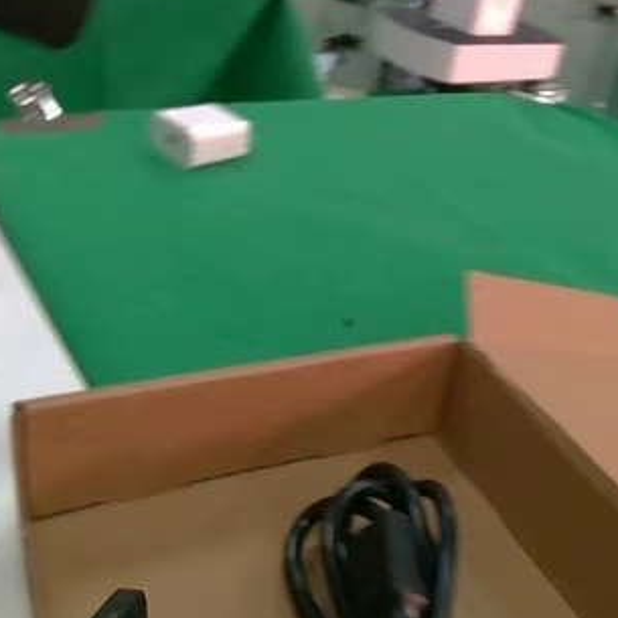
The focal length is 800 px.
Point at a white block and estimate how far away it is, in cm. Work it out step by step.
Position in the image: (195, 136)
Opposite edges: (155, 141), (249, 129)
Size in pixels = √((249 - 155)² + (141 - 129)²) = 95 px
Physical size ≈ 6.7 cm
Depth = focal length × physical size / size in pixels = 800 × 6.7 / 95 = 56.4 cm
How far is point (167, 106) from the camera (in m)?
1.149
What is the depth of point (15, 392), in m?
0.337
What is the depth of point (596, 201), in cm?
63.8
